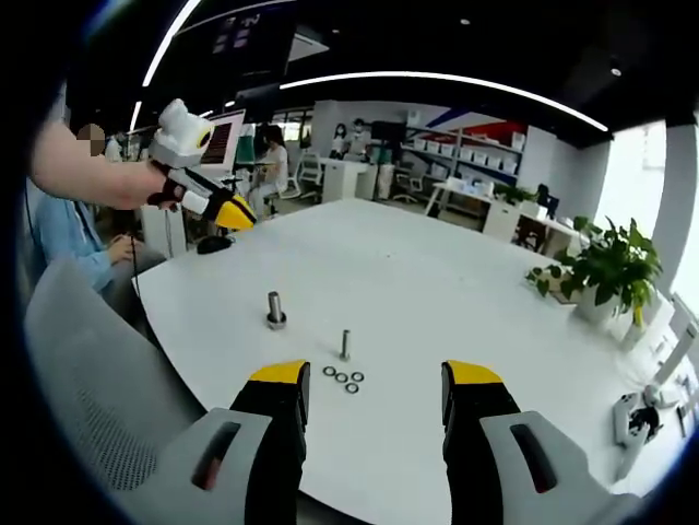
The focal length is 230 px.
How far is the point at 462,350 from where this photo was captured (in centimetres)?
37.7

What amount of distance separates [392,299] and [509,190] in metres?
3.293

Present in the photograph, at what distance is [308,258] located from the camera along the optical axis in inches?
24.00

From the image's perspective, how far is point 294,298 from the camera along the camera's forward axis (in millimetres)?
453

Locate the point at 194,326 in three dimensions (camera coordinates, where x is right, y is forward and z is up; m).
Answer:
(-0.313, 0.322, -0.119)

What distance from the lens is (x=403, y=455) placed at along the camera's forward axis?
0.203m

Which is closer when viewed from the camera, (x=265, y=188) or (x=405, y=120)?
(x=265, y=188)

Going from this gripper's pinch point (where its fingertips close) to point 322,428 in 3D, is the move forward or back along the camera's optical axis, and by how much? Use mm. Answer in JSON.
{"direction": "forward", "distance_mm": 100}

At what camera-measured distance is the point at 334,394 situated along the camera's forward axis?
0.278m

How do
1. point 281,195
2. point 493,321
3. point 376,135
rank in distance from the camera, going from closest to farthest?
point 493,321 < point 281,195 < point 376,135

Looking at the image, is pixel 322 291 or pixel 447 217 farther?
pixel 447 217

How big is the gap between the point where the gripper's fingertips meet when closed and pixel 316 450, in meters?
0.194

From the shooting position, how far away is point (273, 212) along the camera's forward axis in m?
2.670

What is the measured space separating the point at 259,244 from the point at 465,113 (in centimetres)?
588.1

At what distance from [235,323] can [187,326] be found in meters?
0.101

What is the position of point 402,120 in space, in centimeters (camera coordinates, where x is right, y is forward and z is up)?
(92.5, 516.4, 364.1)

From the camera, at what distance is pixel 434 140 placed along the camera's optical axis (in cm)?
500.8

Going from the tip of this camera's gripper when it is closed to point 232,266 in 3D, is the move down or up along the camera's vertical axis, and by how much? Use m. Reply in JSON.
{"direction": "up", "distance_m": 0.042}

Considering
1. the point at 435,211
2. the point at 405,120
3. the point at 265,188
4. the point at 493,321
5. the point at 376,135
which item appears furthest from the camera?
the point at 405,120

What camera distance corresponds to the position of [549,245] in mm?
2567

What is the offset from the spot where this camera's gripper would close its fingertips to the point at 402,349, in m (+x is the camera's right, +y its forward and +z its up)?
(0.049, 0.242, -0.095)

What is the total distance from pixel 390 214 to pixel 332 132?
576.6cm

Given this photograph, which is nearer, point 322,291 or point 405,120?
point 322,291

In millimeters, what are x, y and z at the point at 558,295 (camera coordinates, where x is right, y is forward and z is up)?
(607, 538, -110)

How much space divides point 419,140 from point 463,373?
6046mm

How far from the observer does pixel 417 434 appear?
231 mm

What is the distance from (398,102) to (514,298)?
6203 mm
